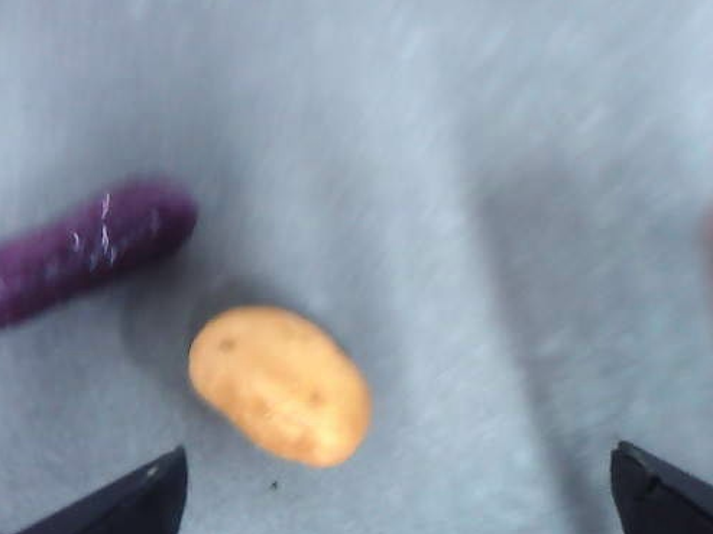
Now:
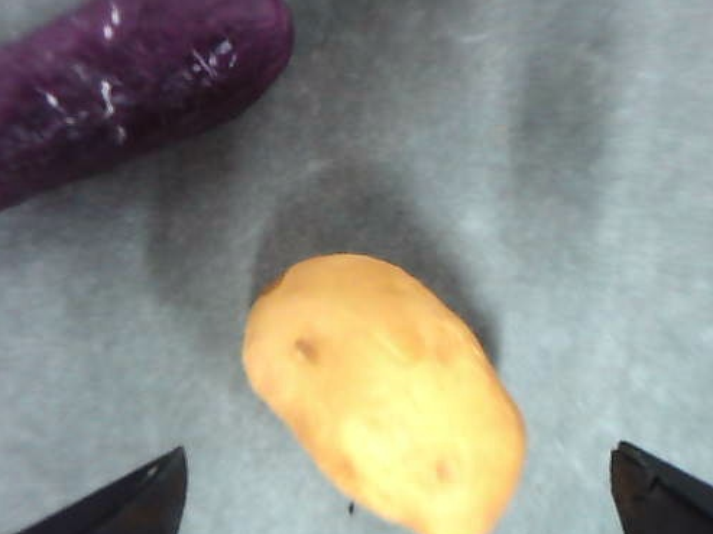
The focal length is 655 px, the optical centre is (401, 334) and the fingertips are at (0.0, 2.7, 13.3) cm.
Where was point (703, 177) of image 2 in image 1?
[447, 266]
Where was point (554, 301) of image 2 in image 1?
[380, 340]
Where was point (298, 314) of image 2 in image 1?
[220, 330]
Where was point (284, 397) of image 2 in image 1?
[219, 376]
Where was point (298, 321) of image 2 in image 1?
[221, 333]
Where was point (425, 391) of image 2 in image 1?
[299, 352]
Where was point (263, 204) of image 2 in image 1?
[191, 303]
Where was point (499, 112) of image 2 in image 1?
[319, 245]
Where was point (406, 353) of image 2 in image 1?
[285, 335]
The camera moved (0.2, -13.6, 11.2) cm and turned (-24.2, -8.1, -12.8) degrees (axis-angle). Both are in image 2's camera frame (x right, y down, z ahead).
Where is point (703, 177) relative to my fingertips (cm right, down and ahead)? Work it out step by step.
Same point in image 1: (447, 266)
Lens distortion: small
Corrected for the turn = (447, 266) rotated by (24.2, 8.1, 12.8) degrees = (607, -23)
Shift in y = -23 - 177 = -200 px
Pixels from centre = -23 - 334 = -357 px
Depth = (focal length * move down - pixels from centre * move ahead) / shift = (655 * (-13.6) - (-357) * 11.2) / (-200) = (-8908 - (-3998.4)) / (-200) = -4909.6 / (-200) = 24.5 cm
Right of the camera = (x - centre x) * depth / focal length = (703 - 401) * 24.5 / 655 = 11.3 cm
Down from the camera = (y - centre y) * depth / focal length = (177 - 334) * 24.5 / 655 = -5.9 cm
Offset = (right, down, depth) - fingertips = (11.3, -5.9, 24.5) - (0.0, 2.7, 13.3) = (11.3, -8.6, 11.2) cm
Between the fingers? no
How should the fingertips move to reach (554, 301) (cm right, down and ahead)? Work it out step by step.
Same point in image 1: (380, 340)
Lens distortion: small
Corrected for the turn = (380, 340) rotated by (24.2, 8.1, 12.8) degrees = (508, 54)
Shift in y = 54 - 301 = -247 px
Pixels from centre = 54 - 334 = -280 px
Depth = (focal length * move down - pixels from centre * move ahead) / shift = (655 * (-13.6) - (-280) * 11.2) / (-247) = (-8908 - (-3136)) / (-247) = -5772 / (-247) = 23.4 cm
Right of the camera = (x - centre x) * depth / focal length = (554 - 401) * 23.4 / 655 = 5.5 cm
Down from the camera = (y - centre y) * depth / focal length = (301 - 334) * 23.4 / 655 = -1.2 cm
Offset = (right, down, depth) - fingertips = (5.5, -1.2, 23.4) - (0.0, 2.7, 13.3) = (5.5, -3.9, 10.1) cm
Between the fingers? no
